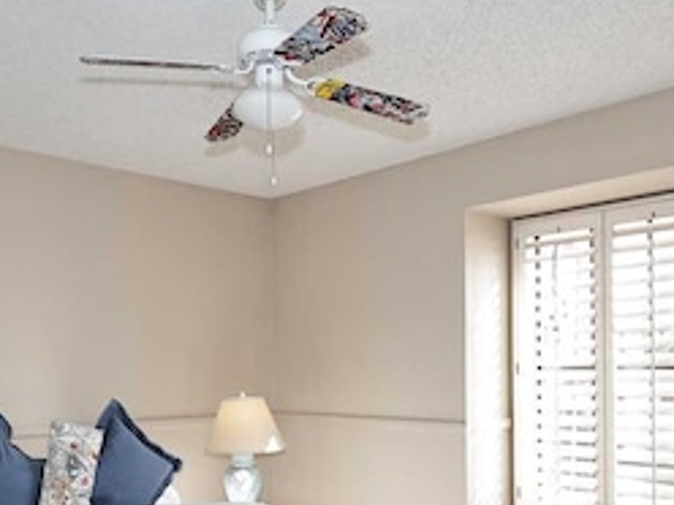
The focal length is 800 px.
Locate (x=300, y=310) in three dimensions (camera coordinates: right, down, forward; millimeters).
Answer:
(-260, 407, 5328)

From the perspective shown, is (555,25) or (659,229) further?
(659,229)

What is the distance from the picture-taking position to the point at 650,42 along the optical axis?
3245mm

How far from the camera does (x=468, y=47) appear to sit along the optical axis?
10.5ft

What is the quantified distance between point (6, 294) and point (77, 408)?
741mm

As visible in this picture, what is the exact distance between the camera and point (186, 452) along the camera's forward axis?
4807 mm

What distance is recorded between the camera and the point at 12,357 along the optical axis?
4.05 m

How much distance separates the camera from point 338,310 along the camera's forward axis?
5084 mm

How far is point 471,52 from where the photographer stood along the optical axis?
3262 mm

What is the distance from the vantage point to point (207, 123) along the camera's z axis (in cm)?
396

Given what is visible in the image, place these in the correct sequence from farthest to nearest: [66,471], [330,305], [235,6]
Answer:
[330,305] > [66,471] > [235,6]

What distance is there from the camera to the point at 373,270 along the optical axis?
16.1 ft

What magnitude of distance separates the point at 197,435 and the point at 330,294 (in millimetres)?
1242

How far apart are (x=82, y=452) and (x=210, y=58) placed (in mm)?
1881

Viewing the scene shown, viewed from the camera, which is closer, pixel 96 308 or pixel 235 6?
pixel 235 6

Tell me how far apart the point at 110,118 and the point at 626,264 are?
267 cm

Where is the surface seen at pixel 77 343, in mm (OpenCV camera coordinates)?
(-1469, 517, 4348)

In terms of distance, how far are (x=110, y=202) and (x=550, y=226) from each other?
8.18 feet

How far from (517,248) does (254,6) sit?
2.49 m

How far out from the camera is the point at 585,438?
428cm

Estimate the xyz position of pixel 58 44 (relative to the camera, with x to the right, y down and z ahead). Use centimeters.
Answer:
(-104, -75, 300)

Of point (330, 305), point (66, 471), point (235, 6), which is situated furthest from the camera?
point (330, 305)

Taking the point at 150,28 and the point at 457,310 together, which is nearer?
the point at 150,28
